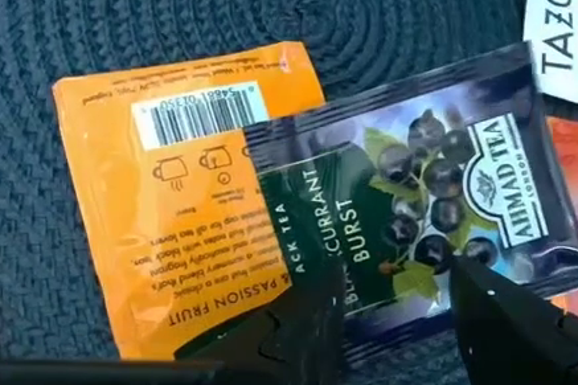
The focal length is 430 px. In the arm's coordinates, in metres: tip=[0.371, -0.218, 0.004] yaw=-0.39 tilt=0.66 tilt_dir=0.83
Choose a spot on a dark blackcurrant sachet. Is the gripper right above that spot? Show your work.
Dark blackcurrant sachet: at (414, 209)
Spot straight below the gripper: (375, 277)
Offset right in the image ≈ 0.010 m
Offset up in the image ≈ 0.018 m
Image right, in the arm's axes = (cos(yaw), sin(yaw)) = (cos(-0.39), sin(-0.39)) = (0.925, -0.380)
Image up, in the arm's axes = (-sin(yaw), cos(yaw)) = (0.380, 0.925)
Move = offset right · image right + offset up · image up = 0.010 · (0.925, -0.380) + 0.018 · (0.380, 0.925) = (0.016, 0.013) m
Goal = tip + move = (0.371, -0.218) + (0.016, 0.013) = (0.387, -0.205) m
Length of the move = √(0.016² + 0.013²) = 0.021 m
Lined up (within 0.02 m)? 0.021 ≥ 0.02, so no
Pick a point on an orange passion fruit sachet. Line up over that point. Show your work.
Orange passion fruit sachet: at (189, 183)
Spot straight below the gripper: (375, 277)
Offset right in the image ≈ -0.051 m
Offset up in the image ≈ 0.023 m
Image right, in the arm's axes = (cos(yaw), sin(yaw)) = (cos(-0.39), sin(-0.39)) = (0.925, -0.380)
Image up, in the arm's axes = (-sin(yaw), cos(yaw)) = (0.380, 0.925)
Move = offset right · image right + offset up · image up = -0.051 · (0.925, -0.380) + 0.023 · (0.380, 0.925) = (-0.038, 0.041) m
Goal = tip + move = (0.371, -0.218) + (-0.038, 0.041) = (0.333, -0.177) m
Length of the move = √((-0.038)² + 0.041²) = 0.056 m
Lined up to begin with (within 0.02 m)? 0.056 ≥ 0.02, so no
